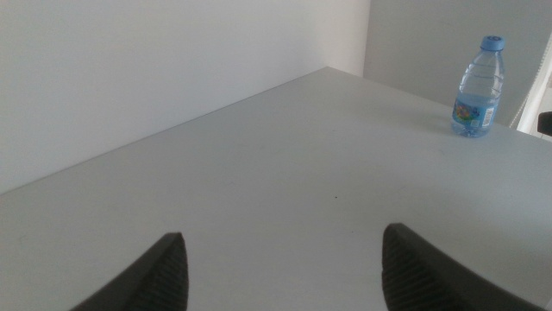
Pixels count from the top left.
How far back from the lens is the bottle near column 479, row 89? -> 24.3 inches
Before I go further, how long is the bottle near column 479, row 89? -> 6.6 inches
